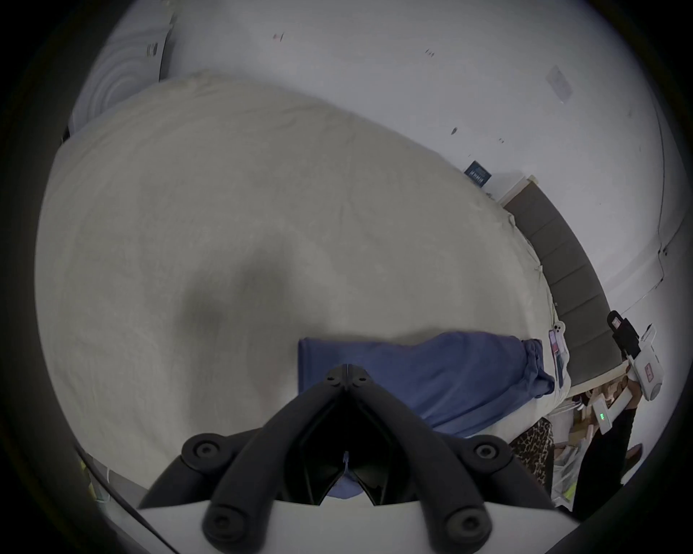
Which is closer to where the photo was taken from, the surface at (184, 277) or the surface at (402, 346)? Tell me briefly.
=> Pretty sure it's the surface at (184, 277).
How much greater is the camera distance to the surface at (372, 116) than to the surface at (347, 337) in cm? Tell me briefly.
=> By about 58.5 centimetres.
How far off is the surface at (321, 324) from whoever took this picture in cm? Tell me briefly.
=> About 19.9 centimetres from the camera.
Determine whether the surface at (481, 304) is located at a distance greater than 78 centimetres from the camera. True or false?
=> false
